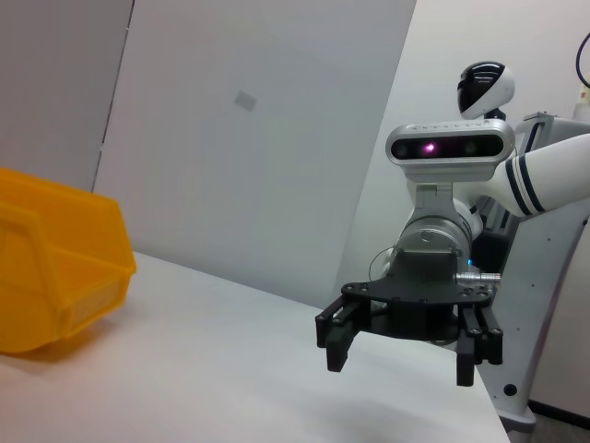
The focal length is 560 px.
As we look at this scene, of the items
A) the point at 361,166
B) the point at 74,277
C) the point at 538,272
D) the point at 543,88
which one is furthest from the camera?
the point at 543,88

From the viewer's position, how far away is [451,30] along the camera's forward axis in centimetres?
224.4

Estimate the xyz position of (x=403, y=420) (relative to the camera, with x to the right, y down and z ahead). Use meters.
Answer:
(0.104, 0.179, 0.515)

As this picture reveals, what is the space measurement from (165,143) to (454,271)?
0.549 m

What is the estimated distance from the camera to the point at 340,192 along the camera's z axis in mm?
825

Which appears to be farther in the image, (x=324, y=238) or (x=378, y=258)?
(x=378, y=258)

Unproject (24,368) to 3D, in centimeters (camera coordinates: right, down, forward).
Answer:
(-20.0, 11.0, 42.9)

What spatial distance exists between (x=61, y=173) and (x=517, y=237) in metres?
1.595

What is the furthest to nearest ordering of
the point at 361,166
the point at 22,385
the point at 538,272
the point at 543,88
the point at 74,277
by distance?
the point at 543,88 > the point at 538,272 > the point at 361,166 > the point at 74,277 > the point at 22,385

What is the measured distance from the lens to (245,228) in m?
0.843

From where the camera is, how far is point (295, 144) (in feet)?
2.701

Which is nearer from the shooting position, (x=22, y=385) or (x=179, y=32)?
(x=22, y=385)

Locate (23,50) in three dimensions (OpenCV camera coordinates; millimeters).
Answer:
(-355, -232, 759)

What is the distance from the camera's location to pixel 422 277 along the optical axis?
421mm

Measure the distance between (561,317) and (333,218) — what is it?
1.898 meters

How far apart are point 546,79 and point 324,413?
2.122 meters

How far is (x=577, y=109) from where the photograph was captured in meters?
2.215

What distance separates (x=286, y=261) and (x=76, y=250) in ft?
1.201

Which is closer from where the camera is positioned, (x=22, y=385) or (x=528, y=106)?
(x=22, y=385)

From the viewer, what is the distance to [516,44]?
2.220 meters

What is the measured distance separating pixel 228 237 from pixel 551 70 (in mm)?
1874

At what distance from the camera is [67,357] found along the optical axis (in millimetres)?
464

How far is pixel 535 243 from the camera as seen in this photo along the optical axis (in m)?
1.928
